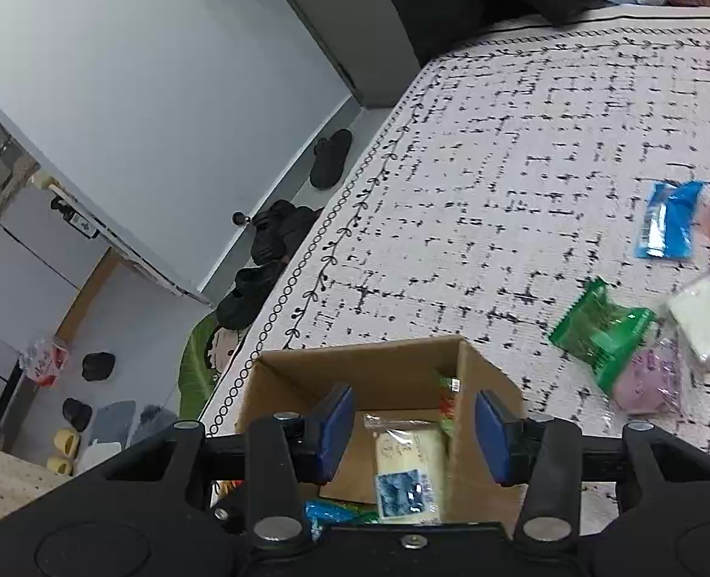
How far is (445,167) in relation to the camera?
1.436 feet

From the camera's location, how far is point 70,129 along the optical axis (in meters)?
1.006

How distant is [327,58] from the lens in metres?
1.504

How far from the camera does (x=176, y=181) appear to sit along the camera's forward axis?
49.55 inches

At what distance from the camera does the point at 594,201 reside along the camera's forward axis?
31.5 cm

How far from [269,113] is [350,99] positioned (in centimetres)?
35.4

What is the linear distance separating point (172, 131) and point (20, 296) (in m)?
1.499

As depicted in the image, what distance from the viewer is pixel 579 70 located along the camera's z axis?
39.4 centimetres

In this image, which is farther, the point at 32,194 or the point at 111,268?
the point at 111,268

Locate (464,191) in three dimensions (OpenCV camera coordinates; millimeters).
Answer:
(98, -89, 401)

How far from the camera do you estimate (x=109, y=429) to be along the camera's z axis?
139.8cm

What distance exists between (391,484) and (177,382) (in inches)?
48.09

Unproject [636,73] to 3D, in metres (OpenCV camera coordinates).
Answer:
(0.267, -0.212, 0.348)

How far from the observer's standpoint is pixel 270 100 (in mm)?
1402

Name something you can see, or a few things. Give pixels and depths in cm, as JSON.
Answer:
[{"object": "green packet", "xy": [604, 334], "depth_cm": 23.4}, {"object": "pale packet", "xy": [407, 466], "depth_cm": 24.7}]

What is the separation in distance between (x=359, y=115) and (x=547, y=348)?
59.67 inches

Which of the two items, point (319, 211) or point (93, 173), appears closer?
point (93, 173)

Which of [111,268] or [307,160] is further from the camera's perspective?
[111,268]
